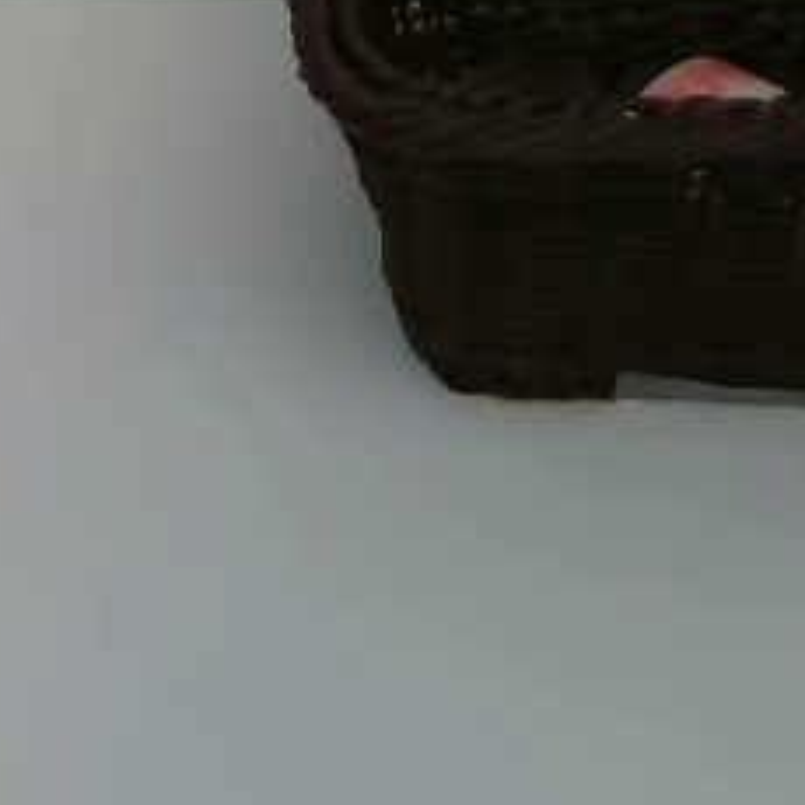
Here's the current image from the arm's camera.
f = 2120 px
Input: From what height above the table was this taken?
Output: It's 36.7 cm up.
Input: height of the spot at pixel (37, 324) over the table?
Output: Its height is 0.0 cm.
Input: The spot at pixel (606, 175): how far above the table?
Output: Its height is 7.9 cm.
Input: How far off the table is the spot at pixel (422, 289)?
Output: It's 3.4 cm up.
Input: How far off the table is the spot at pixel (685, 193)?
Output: Its height is 7.4 cm.
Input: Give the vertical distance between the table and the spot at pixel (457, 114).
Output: Its height is 9.3 cm.
